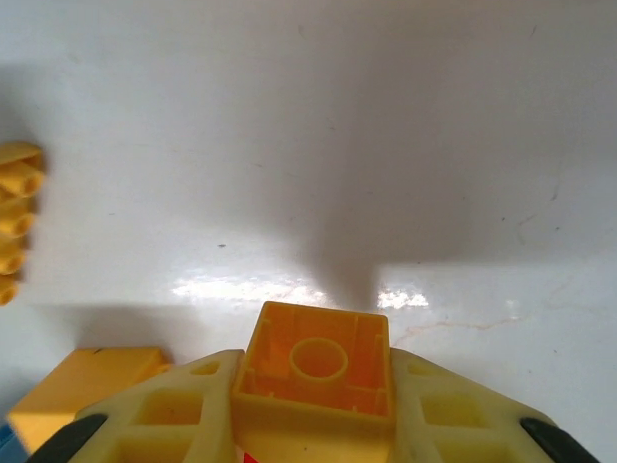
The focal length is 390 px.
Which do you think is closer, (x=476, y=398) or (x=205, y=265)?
(x=476, y=398)

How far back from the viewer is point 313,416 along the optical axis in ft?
0.23

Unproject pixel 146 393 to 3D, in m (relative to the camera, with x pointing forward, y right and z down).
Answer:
(0.069, -0.029, 0.029)

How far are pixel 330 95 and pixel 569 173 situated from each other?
0.06 m

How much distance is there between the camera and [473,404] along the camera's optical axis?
0.07 meters

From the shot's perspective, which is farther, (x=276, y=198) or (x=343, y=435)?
(x=276, y=198)

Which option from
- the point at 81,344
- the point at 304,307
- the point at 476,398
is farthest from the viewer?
the point at 81,344

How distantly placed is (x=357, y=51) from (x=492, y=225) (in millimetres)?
57

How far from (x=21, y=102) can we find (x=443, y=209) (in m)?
0.13

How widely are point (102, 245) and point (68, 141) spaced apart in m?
0.04

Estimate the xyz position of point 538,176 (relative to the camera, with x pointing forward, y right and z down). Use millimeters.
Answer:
(99, 58, -14)

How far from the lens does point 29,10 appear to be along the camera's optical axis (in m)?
0.10

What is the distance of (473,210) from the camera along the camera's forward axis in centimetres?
10.5

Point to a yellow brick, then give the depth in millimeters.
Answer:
[314, 358], 85 millimeters

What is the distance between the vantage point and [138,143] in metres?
0.11

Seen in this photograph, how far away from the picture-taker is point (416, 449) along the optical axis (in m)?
0.06

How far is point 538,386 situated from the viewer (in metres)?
0.12

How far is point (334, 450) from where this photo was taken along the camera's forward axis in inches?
2.89
